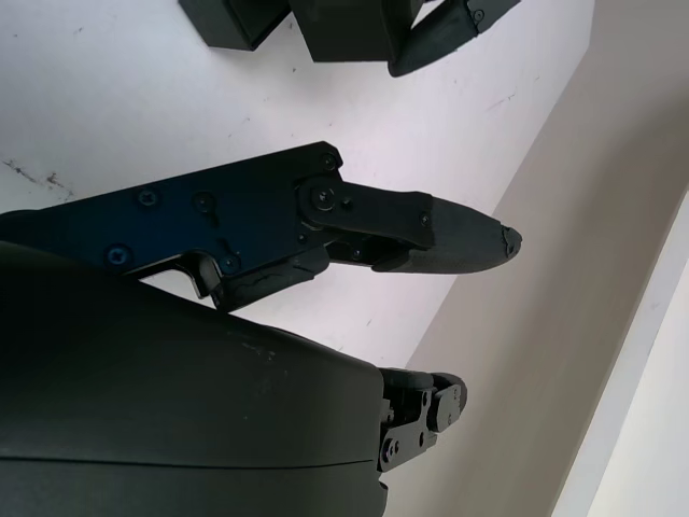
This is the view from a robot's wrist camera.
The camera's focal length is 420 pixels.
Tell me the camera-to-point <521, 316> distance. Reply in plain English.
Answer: Roughly 92 cm from the viewpoint.
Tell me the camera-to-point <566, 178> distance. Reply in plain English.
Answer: Roughly 96 cm from the viewpoint.
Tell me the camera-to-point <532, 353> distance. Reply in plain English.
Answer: Roughly 88 cm from the viewpoint.
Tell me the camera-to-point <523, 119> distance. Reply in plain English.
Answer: Roughly 66 cm from the viewpoint.
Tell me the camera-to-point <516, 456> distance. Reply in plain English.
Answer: Roughly 82 cm from the viewpoint.
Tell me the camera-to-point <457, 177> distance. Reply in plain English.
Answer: Roughly 54 cm from the viewpoint.
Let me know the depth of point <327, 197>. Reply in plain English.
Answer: The depth is 9 cm.
